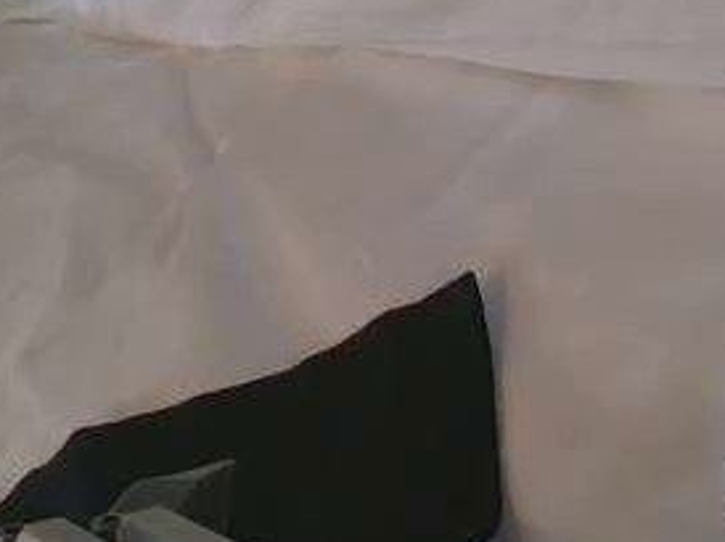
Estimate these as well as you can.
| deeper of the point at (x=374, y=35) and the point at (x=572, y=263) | the point at (x=374, y=35) |
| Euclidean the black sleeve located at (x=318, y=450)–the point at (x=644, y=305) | 10.8cm |
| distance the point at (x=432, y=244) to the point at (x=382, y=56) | 16.5cm |
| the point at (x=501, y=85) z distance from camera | 40.0cm |
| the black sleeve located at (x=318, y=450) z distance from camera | 31.9cm |
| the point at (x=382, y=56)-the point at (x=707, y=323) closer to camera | the point at (x=707, y=323) |
